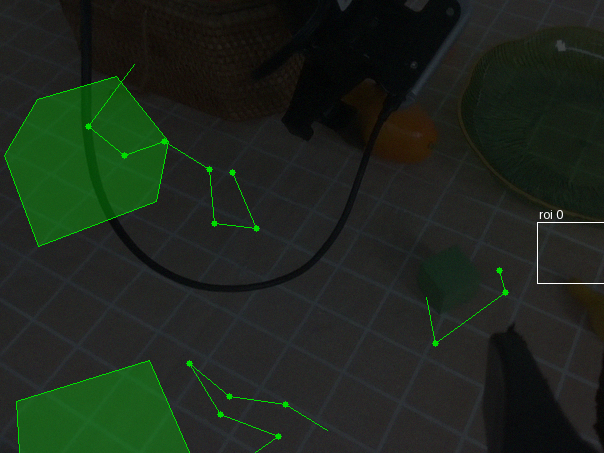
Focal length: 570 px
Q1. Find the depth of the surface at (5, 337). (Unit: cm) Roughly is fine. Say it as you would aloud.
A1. forty-seven centimetres

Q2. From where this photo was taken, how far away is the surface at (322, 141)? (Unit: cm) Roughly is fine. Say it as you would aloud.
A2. fifty-seven centimetres

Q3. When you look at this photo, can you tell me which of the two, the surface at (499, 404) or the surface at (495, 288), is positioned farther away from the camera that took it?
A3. the surface at (495, 288)

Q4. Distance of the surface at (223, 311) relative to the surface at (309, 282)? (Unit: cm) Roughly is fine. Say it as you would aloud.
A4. seven centimetres

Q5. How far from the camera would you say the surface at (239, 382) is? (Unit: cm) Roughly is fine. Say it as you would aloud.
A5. forty-three centimetres

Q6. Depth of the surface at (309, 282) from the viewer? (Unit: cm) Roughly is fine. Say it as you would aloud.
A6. forty-eight centimetres

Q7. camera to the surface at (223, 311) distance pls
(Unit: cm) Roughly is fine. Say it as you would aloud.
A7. forty-seven centimetres

